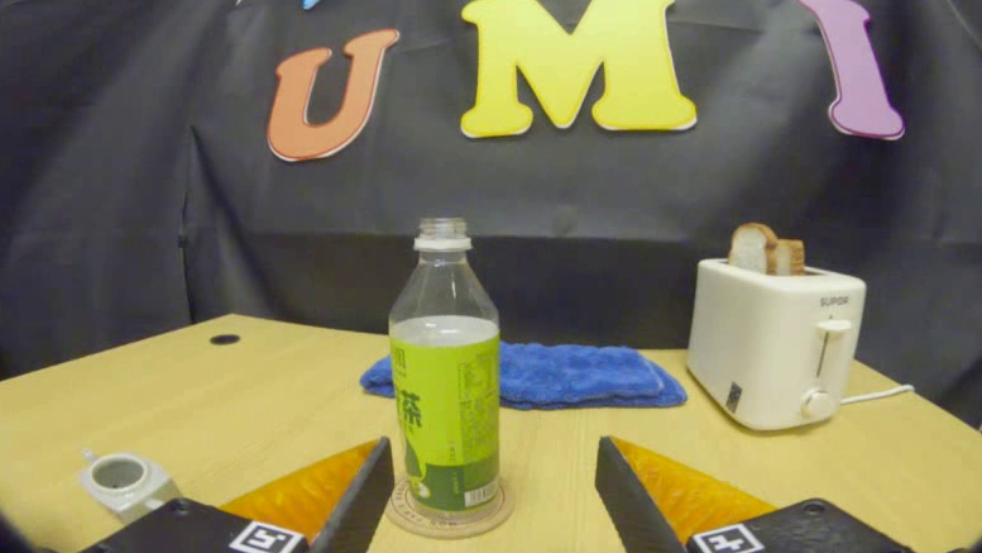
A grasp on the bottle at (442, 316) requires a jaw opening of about 59 millimetres.
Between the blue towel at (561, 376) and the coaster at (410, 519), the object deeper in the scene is the blue towel.
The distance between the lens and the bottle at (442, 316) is 214 millimetres.
